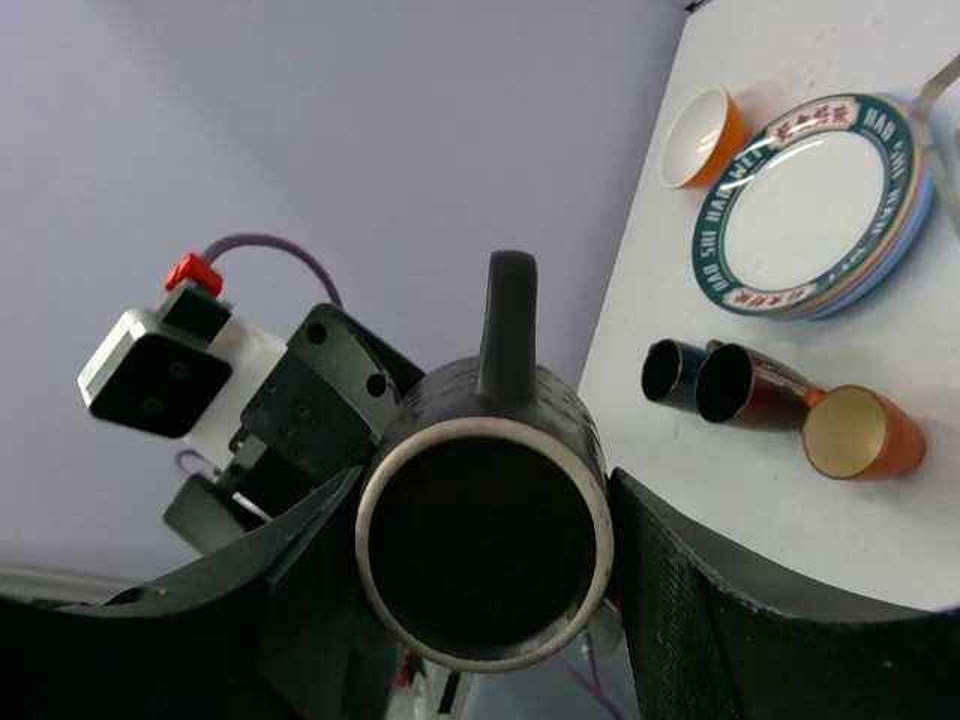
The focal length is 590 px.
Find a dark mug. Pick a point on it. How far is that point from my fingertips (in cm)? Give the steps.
Where the fingertips would meet: at (486, 440), depth ≈ 14.9 cm
Dark mug: at (765, 396), depth ≈ 44.0 cm
Forward = object depth − fingertip depth = 44.0 − 14.9 = 29.1 cm
Right of the fingertips ≈ 20.6 cm
Down from the fingertips ≈ 0.3 cm
Distance = √(forward² + right² + down²) = √(29.1² + 20.6² + 0.3²) = 35.7 cm
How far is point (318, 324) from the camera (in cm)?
22.4
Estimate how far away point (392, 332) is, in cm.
84.4
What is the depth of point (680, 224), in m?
0.74
